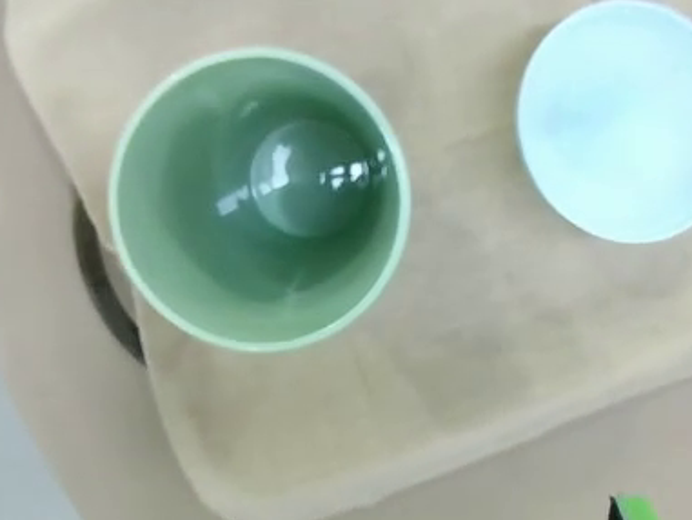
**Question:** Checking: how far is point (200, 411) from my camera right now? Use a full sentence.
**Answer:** Point (200, 411) sits 350 mm from the camera.

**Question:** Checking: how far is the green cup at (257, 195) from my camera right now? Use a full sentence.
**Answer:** The green cup at (257, 195) sits 331 mm from the camera.

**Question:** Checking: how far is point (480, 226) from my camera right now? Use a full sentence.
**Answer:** Point (480, 226) sits 335 mm from the camera.

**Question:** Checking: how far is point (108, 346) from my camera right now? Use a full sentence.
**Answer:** Point (108, 346) sits 357 mm from the camera.

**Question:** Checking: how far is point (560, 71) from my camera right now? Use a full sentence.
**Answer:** Point (560, 71) sits 278 mm from the camera.

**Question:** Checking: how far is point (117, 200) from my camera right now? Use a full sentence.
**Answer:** Point (117, 200) sits 175 mm from the camera.

